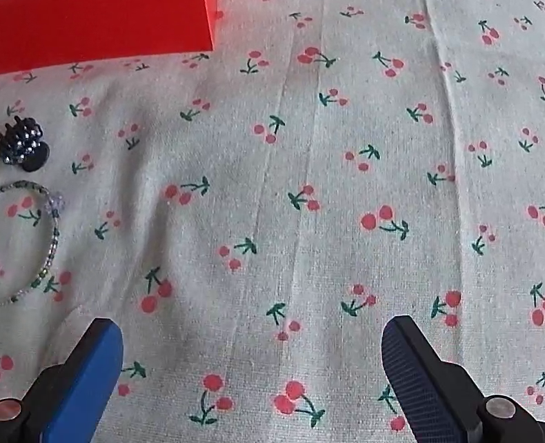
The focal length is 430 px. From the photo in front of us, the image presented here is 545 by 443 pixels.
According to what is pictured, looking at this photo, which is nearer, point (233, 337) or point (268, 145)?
point (233, 337)

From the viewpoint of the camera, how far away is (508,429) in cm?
6.6

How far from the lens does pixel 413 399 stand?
9.0cm

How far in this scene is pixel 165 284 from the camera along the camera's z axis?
0.154 metres

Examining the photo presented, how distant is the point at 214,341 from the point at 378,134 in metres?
0.107

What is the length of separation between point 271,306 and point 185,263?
0.036 metres

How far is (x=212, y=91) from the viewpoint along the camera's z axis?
0.600 ft

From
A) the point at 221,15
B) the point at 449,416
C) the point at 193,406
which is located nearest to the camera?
the point at 449,416

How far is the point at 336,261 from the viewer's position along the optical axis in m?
0.158

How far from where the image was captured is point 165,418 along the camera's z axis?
130 millimetres

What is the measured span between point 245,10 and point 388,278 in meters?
0.154

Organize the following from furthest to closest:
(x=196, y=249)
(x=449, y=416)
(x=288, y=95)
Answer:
(x=288, y=95), (x=196, y=249), (x=449, y=416)

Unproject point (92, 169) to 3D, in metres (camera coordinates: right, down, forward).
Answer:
(-0.078, -0.023, 0.173)

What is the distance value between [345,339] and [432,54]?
14.6 centimetres

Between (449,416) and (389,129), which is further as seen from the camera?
(389,129)

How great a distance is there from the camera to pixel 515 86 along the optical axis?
18.8cm

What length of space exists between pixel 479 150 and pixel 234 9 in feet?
0.471

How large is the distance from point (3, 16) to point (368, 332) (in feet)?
0.700

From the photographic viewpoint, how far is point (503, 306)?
150mm

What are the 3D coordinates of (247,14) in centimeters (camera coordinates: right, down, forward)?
(-1.3, -10.9, 20.6)

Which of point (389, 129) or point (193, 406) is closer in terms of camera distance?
point (193, 406)

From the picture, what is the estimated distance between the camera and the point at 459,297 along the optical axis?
152 millimetres

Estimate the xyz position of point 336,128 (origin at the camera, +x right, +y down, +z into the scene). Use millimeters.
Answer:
(27, -39, 176)
